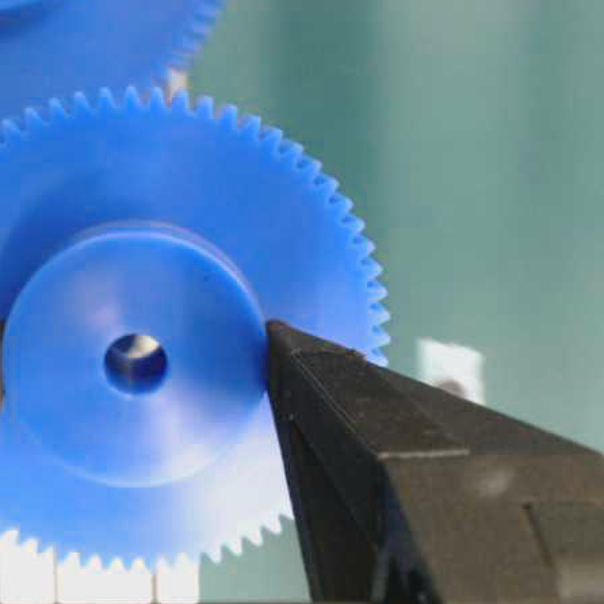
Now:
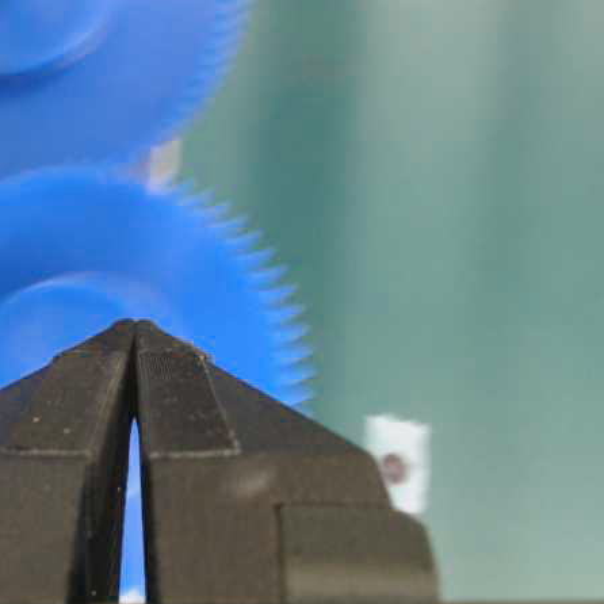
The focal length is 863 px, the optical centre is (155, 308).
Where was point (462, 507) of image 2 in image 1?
hidden
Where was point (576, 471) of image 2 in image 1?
out of view
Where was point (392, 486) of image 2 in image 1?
hidden
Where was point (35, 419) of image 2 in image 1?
on the gripper
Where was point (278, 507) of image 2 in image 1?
on the gripper
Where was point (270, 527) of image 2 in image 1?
on the gripper
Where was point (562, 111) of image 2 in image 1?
out of view
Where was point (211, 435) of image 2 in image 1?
on the gripper
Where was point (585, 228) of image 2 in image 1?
out of view
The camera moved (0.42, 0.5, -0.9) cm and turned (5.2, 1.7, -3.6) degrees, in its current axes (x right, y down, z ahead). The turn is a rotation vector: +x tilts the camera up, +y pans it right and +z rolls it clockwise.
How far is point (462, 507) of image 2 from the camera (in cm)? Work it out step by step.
Match in image 1: hidden, so can't triangulate
Depth by eye ≈ 25.3 cm
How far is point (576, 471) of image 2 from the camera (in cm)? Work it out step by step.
Match in image 1: out of view, so can't triangulate
Depth by eye ≈ 25.4 cm
